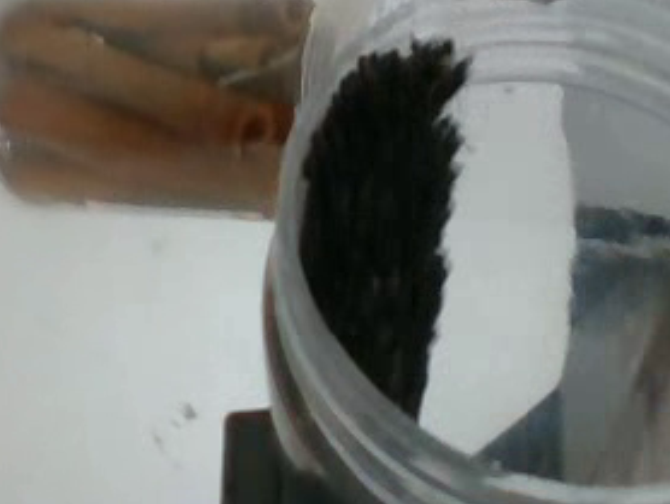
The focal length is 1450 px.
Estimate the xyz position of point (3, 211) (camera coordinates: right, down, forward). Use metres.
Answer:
(-0.095, -0.012, 0.413)

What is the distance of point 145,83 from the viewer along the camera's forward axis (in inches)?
14.84

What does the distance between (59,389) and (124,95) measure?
105mm

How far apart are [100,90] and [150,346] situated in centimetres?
12.1

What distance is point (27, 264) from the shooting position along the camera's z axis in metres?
0.422

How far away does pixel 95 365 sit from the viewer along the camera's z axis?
0.453m

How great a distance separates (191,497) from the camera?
19.79 inches

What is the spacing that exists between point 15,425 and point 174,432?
0.084 meters

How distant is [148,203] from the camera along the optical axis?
0.394 m

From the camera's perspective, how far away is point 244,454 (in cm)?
17.1

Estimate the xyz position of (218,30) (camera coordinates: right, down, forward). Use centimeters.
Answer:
(-3.0, -5.6, 37.0)

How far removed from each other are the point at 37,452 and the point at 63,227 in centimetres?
6.8

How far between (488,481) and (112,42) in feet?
0.847

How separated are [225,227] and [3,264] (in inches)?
4.73

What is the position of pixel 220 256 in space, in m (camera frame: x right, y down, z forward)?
(-0.041, 0.002, 0.516)

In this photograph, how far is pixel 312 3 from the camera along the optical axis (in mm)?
361

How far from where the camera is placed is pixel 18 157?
15.75 inches

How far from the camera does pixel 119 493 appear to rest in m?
0.467
